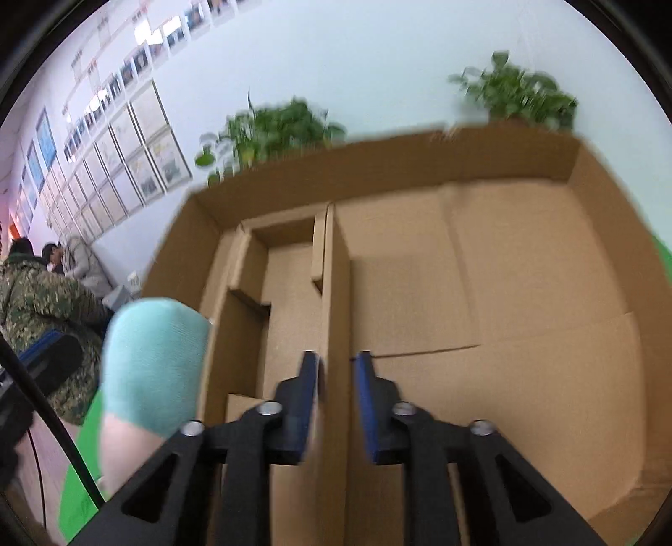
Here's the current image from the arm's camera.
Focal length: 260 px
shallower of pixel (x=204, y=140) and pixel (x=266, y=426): pixel (x=266, y=426)
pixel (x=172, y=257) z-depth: 7.7 inches
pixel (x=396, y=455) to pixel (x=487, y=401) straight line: 3.9 inches
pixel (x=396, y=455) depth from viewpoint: 2.4 inches
